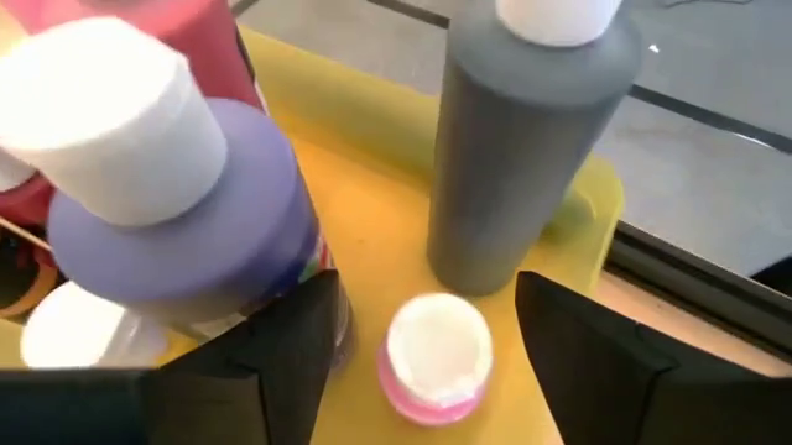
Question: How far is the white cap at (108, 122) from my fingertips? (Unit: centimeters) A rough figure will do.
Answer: 8cm.

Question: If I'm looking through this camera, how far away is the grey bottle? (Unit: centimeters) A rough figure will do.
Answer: 9cm.

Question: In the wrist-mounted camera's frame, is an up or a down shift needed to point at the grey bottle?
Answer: Up.

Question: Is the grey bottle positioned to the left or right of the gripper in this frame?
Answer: Right.

